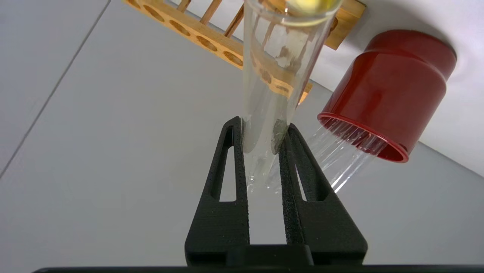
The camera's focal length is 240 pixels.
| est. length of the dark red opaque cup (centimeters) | 11 |
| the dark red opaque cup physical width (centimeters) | 7 |
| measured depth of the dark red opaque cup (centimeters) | 18 |
